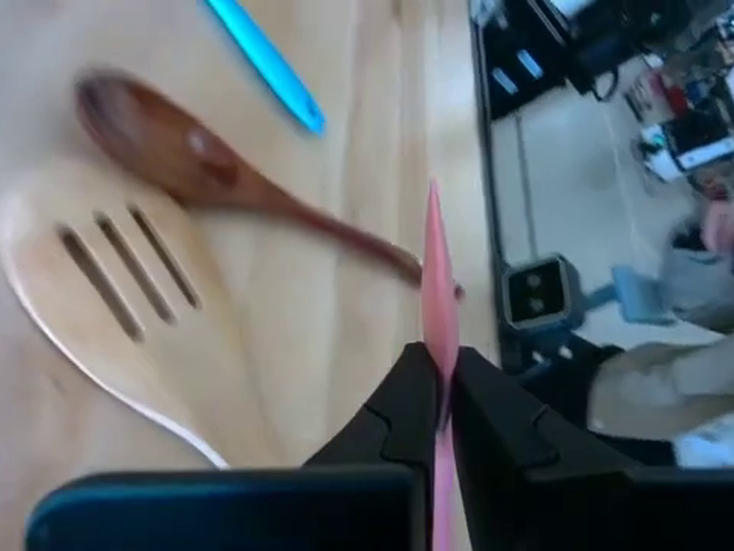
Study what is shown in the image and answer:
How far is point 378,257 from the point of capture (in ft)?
0.882

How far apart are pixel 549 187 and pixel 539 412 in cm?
301.5

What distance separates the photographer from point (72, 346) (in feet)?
0.511

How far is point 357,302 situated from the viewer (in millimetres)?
248

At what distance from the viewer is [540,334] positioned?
314mm

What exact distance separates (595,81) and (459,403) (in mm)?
731

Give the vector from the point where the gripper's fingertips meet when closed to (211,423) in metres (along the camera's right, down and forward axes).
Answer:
(-0.071, 0.032, 0.070)

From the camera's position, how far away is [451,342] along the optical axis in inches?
3.80

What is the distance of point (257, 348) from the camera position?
0.201 metres

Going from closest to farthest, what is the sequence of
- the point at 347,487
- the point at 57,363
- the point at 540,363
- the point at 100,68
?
the point at 347,487
the point at 57,363
the point at 100,68
the point at 540,363

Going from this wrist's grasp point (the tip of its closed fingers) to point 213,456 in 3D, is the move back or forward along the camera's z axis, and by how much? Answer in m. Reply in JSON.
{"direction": "forward", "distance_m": 0.066}

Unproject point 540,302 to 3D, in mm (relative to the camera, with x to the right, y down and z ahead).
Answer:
(113, 17, 315)

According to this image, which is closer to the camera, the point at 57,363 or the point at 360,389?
the point at 57,363

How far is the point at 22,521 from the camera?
13.5 cm

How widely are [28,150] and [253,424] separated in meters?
0.120

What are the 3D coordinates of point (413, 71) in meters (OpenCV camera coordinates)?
(0.035, -0.151, 0.367)

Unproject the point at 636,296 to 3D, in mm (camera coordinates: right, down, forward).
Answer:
(435, 33, 771)

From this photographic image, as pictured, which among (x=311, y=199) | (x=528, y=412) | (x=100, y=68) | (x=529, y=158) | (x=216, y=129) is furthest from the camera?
(x=529, y=158)

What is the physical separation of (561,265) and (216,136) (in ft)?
0.737

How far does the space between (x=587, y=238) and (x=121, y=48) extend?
3207mm

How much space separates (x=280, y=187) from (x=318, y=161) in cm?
3.4

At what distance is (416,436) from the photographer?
0.215 ft

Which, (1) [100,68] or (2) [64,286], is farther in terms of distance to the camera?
(1) [100,68]

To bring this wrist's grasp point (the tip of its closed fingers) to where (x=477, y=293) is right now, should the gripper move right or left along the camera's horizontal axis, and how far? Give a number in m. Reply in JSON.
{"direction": "right", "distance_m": 0.058}

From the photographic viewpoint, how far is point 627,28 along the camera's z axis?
2.014ft

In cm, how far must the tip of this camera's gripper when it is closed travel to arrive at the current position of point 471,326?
21.0
